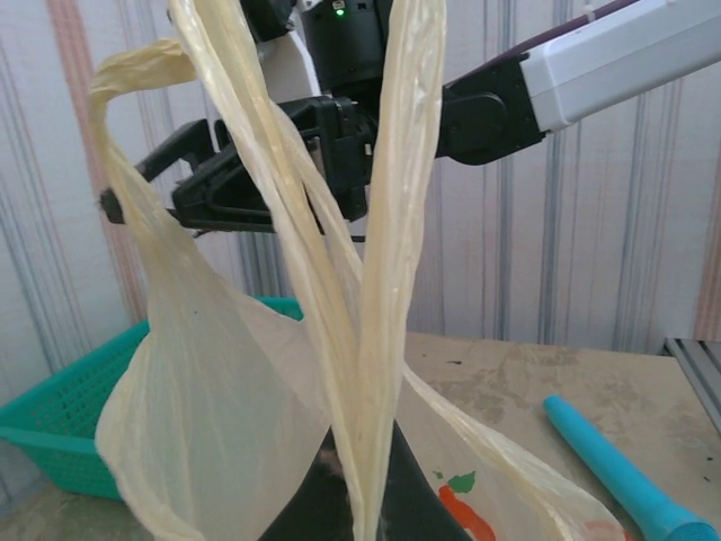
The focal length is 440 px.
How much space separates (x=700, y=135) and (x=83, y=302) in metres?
0.87

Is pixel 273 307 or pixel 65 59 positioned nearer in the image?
pixel 65 59

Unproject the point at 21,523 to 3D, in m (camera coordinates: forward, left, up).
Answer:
(0.444, 0.340, -0.260)

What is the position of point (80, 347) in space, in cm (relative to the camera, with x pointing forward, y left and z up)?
(57.4, 36.4, -10.6)

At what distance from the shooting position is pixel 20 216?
50.2 cm

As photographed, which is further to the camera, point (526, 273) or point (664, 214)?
point (526, 273)

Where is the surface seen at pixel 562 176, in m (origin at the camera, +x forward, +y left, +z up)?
(0.678, -0.321, 0.142)

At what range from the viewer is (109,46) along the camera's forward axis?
59.4 centimetres

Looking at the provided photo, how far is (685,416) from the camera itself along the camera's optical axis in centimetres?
51.4

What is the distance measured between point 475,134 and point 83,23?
0.56 meters

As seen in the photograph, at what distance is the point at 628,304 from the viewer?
2.288 ft

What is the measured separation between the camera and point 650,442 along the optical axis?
0.48 metres

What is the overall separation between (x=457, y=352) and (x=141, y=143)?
1.908ft

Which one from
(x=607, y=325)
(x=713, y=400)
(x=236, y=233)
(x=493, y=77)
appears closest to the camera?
(x=493, y=77)

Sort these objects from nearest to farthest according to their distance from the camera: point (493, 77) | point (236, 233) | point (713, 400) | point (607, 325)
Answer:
point (493, 77), point (713, 400), point (607, 325), point (236, 233)

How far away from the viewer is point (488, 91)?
11.08 inches

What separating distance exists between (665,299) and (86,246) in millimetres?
849

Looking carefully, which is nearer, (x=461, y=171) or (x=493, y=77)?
(x=493, y=77)

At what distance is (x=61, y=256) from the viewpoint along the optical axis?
548 mm

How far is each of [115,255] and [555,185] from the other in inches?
26.31

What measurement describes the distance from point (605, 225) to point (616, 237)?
2.4 cm

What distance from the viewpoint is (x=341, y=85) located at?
0.25m

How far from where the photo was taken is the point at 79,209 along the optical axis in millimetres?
568
